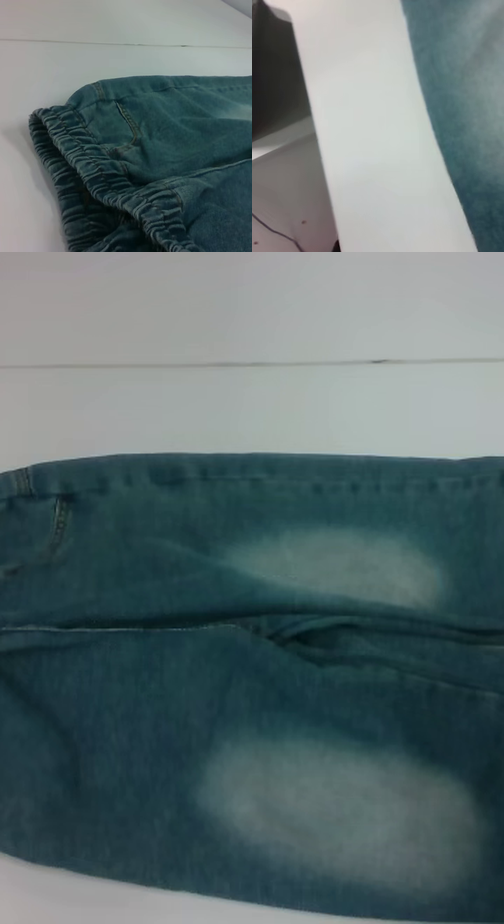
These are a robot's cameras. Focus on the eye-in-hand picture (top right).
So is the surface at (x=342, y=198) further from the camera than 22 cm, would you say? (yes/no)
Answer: Yes
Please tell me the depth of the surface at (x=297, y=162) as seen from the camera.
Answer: 70.2 cm
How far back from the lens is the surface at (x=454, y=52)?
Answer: 30.0 cm
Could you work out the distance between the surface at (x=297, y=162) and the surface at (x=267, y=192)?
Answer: 8.5 cm
